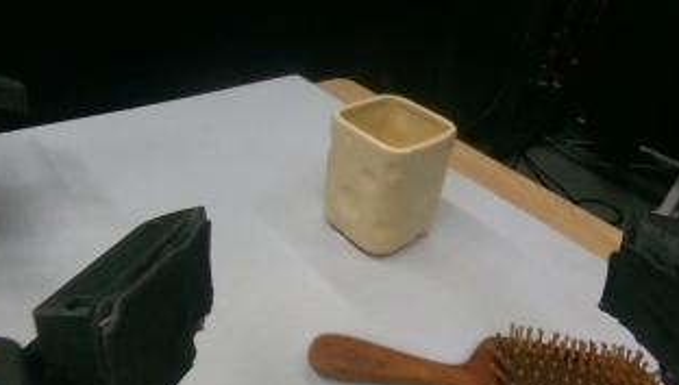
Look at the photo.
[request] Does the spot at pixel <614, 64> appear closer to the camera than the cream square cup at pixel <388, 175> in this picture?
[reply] No
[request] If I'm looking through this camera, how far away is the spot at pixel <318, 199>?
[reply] Looking through the camera, the spot at pixel <318, 199> is about 47.3 cm away.
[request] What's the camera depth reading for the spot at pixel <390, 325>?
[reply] In this image, the depth of the spot at pixel <390, 325> is roughly 35.1 cm.
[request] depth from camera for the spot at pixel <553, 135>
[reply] The distance from the camera to the spot at pixel <553, 135> is 204.7 cm.
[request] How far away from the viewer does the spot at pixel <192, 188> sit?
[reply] The spot at pixel <192, 188> sits 46.9 cm from the camera.
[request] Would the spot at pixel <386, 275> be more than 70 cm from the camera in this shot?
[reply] No
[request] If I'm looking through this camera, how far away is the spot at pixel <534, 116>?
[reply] The camera sees the spot at pixel <534, 116> at a depth of 179.9 cm.
